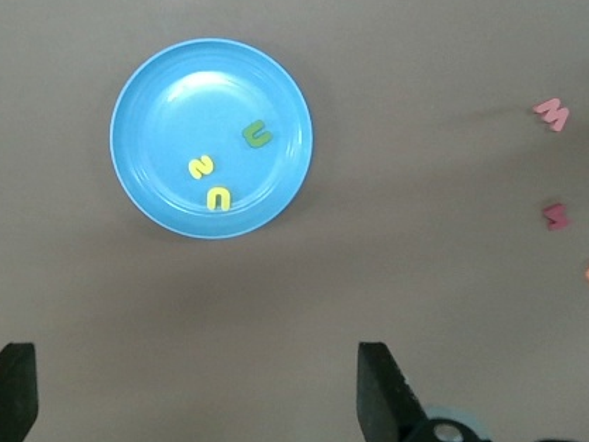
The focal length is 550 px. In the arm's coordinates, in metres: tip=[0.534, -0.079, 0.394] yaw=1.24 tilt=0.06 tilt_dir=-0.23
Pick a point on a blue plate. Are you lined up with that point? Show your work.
Blue plate: at (210, 131)
Going straight down, the gripper lands at: (220, 153)
Gap right in the image ≈ -0.010 m
Gap up in the image ≈ 0.022 m
Image right, in the arm's axes = (cos(yaw), sin(yaw)) = (cos(1.24), sin(1.24)) = (0.325, 0.946)
Image up, in the arm's axes = (-sin(yaw), cos(yaw)) = (-0.946, 0.325)
Move = gap right × image right + gap up × image up = -0.010 × (0.325, 0.946) + 0.022 × (-0.946, 0.325) = (-0.024, -0.002) m
New position = tip + move = (0.534, -0.079) + (-0.024, -0.002) = (0.510, -0.081) m
Distance to move = √((-0.024)² + (-0.002)²) = 0.024 m
Lined up (within 0.02 m)? 0.024 ≥ 0.02, so no
